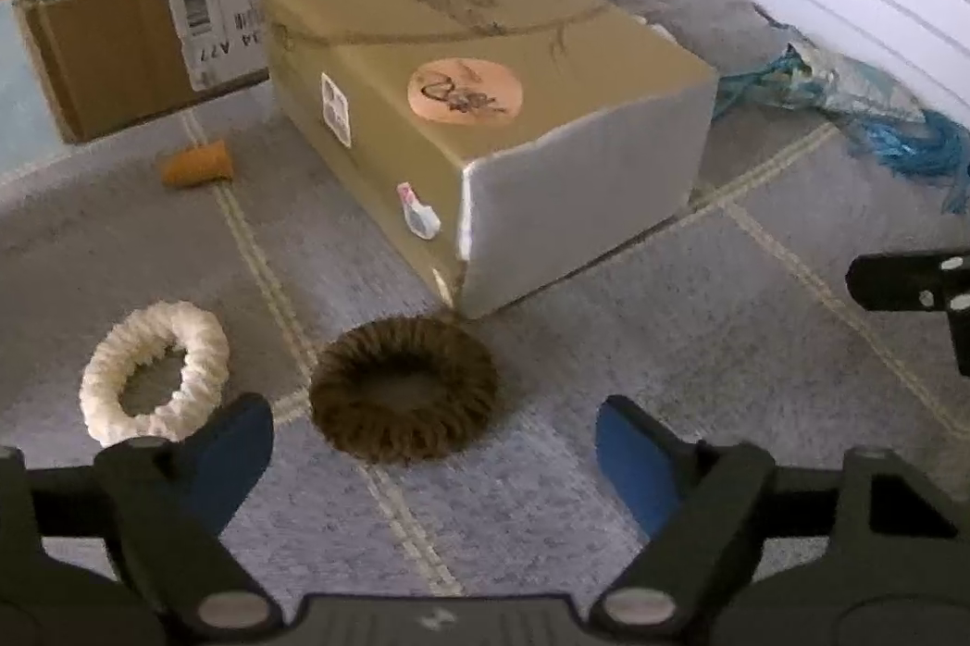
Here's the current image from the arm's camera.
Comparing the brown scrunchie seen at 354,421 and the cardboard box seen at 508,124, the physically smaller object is the brown scrunchie.
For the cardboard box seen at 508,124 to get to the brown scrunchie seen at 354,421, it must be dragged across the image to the left.
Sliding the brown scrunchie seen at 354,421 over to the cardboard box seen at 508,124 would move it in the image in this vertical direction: up.
